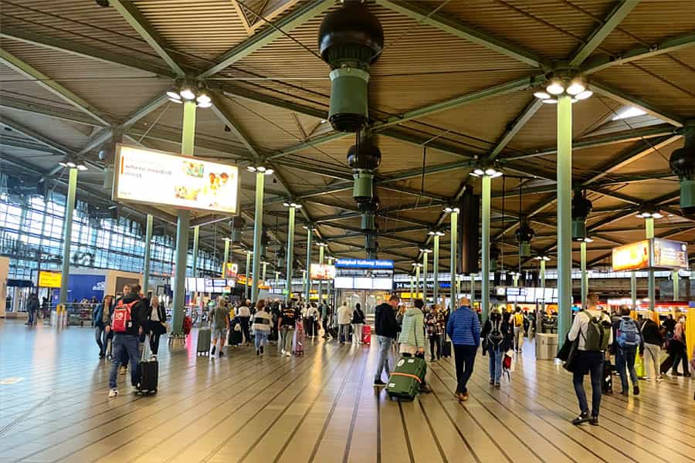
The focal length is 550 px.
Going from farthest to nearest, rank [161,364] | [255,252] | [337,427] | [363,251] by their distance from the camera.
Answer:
[363,251], [255,252], [161,364], [337,427]

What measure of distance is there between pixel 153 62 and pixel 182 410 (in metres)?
10.8

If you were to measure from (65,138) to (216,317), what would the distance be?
49.8 feet

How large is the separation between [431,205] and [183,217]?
57.0 feet

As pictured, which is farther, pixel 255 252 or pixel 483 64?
pixel 255 252

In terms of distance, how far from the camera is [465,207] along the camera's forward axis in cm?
2206

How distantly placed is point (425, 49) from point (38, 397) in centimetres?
1063

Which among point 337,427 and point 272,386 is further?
point 272,386

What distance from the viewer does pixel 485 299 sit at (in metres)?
19.9

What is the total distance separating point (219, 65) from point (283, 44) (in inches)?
84.7

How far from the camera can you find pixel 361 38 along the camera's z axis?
25.4 feet

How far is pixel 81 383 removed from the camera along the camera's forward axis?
9.34 metres

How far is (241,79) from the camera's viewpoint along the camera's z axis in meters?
15.0

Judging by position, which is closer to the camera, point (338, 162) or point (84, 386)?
point (84, 386)

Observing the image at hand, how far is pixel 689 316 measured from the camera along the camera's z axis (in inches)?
605

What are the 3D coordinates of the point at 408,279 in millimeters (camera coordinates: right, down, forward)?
(8429, 6711, 76625)

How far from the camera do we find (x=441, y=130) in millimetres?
19531

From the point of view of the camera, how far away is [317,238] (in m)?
47.8

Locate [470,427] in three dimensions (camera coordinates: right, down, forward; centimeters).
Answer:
(155, 247, 694)

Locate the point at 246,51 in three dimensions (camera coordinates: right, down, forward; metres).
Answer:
(-2.46, -4.41, 13.48)

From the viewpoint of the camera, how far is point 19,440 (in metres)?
5.61

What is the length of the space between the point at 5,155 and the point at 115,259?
1887cm

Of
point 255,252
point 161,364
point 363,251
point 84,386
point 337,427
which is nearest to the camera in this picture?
point 337,427
